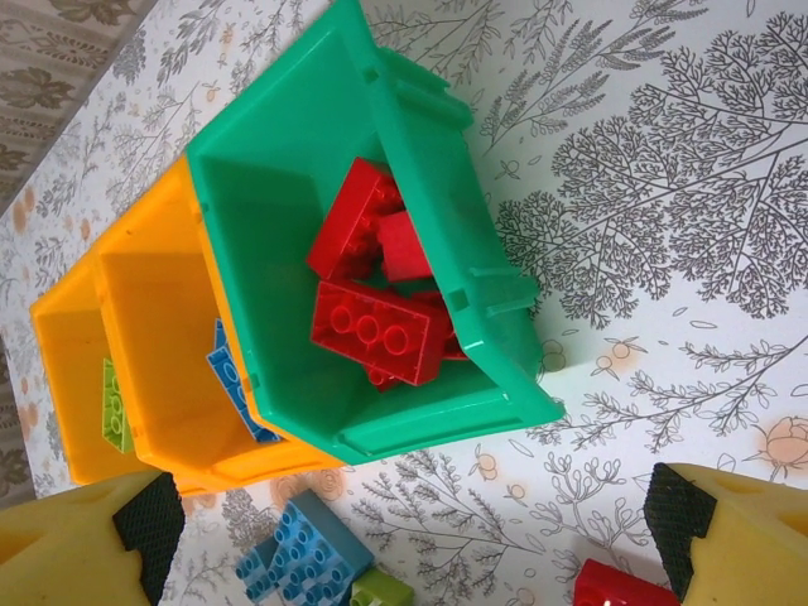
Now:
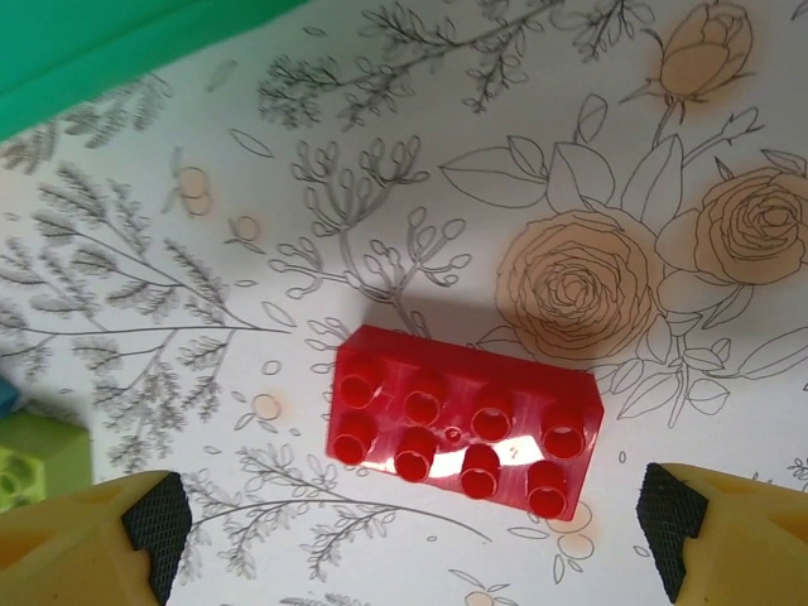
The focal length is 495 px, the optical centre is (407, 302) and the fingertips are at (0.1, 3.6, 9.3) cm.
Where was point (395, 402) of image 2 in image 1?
out of view
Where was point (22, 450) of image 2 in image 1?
[370, 589]
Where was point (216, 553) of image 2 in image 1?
out of view
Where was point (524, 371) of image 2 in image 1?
out of view
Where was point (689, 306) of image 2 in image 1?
out of view
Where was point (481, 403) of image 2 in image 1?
out of view
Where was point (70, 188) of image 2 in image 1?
[417, 453]
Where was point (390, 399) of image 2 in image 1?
out of view
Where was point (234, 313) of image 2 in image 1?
[507, 536]
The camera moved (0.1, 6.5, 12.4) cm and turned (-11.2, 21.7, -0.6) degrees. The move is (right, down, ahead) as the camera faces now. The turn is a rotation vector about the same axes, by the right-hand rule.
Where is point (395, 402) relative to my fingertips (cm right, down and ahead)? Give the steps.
In image 1: out of view, so can't triangulate
Estimated depth ~ 12.0 cm
Right of the camera = (x - centre x) * depth / focal length = (395 - 407) * 12.0 / 495 = -0.3 cm
Down from the camera = (y - centre y) * depth / focal length = (402 - 302) * 12.0 / 495 = 2.4 cm
Offset = (right, down, depth) - fingertips = (-0.3, 2.4, 12.0) - (0.1, 3.6, 9.3) = (-0.4, -1.2, 2.7) cm
Between the fingers? no
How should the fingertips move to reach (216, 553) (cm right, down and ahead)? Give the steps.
In image 1: out of view, so can't triangulate
Estimated depth ~ 17.3 cm
Right of the camera ~ -6.8 cm
Down from the camera ~ 8.9 cm
Offset = (right, down, depth) - fingertips = (-6.8, 8.9, 17.3) - (0.1, 3.6, 9.3) = (-6.9, 5.3, 8.0) cm
Between the fingers? no
